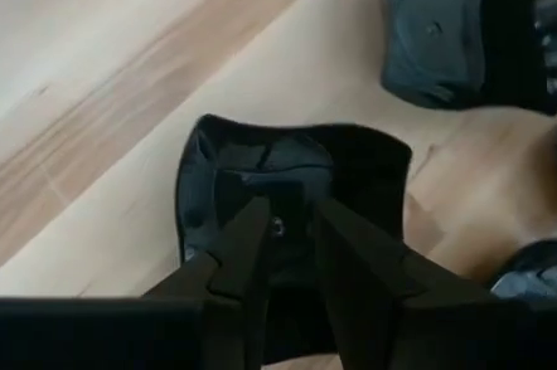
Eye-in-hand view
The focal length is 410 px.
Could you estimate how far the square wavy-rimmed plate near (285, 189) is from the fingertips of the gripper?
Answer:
The gap from the gripper tips to the square wavy-rimmed plate near (285, 189) is around 0.029 metres.
